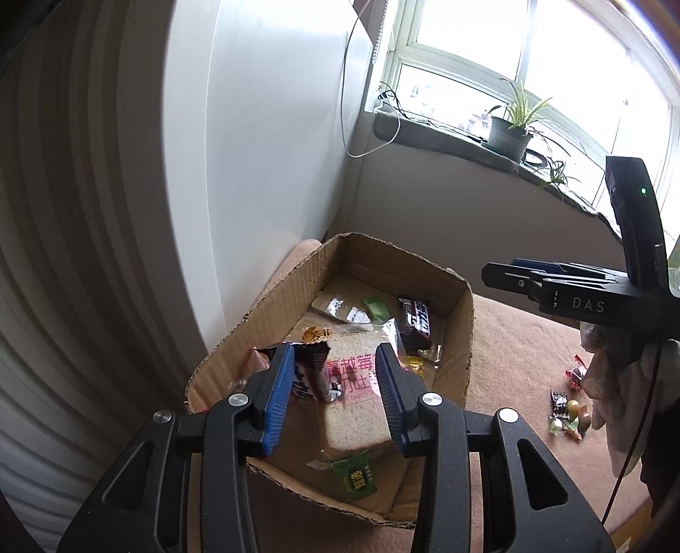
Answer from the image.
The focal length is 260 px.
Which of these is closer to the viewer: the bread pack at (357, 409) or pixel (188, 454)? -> pixel (188, 454)
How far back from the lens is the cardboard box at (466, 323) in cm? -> 23.5 centimeters
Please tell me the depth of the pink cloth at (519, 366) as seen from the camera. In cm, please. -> 26.7 centimeters
